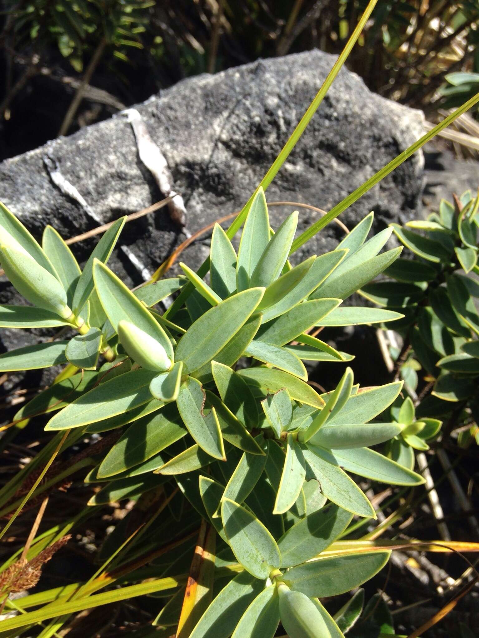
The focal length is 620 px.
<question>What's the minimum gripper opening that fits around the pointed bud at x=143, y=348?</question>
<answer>~0.7 cm.</answer>
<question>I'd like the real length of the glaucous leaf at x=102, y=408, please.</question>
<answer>~3.1 cm.</answer>
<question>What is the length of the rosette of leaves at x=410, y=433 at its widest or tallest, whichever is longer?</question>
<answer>~2.6 cm.</answer>
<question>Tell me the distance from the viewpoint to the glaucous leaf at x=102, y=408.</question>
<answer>~16.1 cm.</answer>
